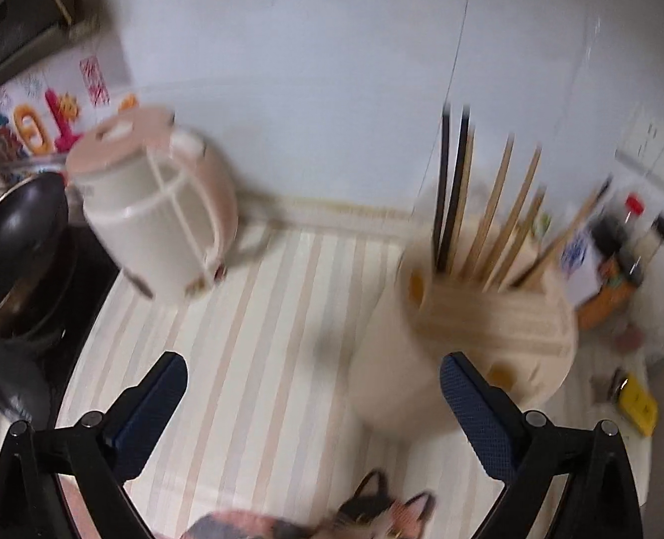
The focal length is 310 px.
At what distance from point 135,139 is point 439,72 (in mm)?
306

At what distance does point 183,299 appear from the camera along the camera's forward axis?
37.0 centimetres

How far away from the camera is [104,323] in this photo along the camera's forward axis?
1.146ft

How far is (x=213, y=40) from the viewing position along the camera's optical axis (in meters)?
0.247

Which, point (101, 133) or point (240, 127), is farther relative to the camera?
point (240, 127)

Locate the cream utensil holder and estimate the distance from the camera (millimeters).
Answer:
(500,325), 167 millimeters

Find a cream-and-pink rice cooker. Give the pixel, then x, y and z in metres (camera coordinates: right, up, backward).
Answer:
(160, 210), at (-0.169, 0.058, -0.266)

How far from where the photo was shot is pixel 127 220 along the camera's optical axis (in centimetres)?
25.0

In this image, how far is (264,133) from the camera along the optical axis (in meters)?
0.352

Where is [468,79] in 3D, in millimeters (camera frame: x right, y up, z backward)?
(147, 198, -254)

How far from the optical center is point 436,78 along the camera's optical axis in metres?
0.262

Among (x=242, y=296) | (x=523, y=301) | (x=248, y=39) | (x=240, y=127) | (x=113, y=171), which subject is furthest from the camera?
(x=242, y=296)

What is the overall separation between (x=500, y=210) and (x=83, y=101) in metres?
0.609

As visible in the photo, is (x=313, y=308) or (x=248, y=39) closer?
(x=248, y=39)

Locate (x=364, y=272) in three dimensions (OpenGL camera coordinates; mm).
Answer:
(46, -5, -428)

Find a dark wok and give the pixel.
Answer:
(11,250)

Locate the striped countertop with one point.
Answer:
(260,325)

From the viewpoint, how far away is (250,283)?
408 mm

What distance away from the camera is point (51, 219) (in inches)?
10.78

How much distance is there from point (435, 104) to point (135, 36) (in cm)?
36.7

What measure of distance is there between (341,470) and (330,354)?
14.0 cm
